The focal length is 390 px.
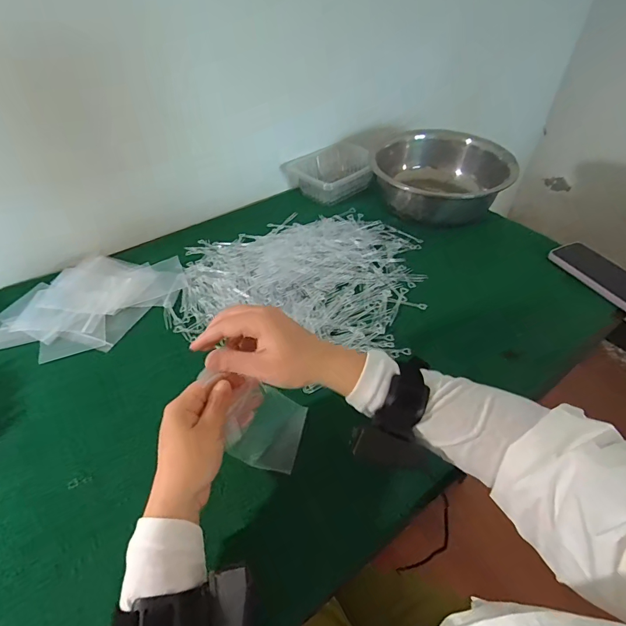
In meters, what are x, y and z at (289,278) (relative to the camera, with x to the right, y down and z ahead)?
(-0.035, -0.052, 0.590)

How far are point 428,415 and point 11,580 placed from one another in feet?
1.281

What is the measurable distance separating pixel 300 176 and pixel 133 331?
435mm

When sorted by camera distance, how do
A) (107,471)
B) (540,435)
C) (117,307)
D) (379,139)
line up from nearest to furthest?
1. (540,435)
2. (107,471)
3. (117,307)
4. (379,139)

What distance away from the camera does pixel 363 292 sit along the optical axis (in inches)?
23.42

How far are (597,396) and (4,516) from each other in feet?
4.959

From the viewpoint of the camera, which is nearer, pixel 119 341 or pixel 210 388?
pixel 210 388

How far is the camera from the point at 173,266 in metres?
0.627

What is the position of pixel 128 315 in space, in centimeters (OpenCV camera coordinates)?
(-26.5, 0.4, 55.5)

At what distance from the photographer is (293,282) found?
0.589 m

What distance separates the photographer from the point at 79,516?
37.3 centimetres

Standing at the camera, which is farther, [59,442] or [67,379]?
[67,379]

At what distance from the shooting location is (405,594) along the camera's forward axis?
1.782 feet

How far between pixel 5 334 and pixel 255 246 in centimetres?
37.3

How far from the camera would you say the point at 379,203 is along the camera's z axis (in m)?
0.819

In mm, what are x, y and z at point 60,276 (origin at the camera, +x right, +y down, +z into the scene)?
(-387, -56, 593)

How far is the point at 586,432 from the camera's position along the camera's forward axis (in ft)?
1.032

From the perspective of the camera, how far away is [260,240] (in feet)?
2.193

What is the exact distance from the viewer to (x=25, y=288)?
1.938 ft

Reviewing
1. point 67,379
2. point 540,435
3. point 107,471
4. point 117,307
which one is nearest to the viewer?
point 540,435

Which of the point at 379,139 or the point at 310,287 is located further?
the point at 379,139

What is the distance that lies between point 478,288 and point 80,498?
32.64 inches

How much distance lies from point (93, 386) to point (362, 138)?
69.1 cm
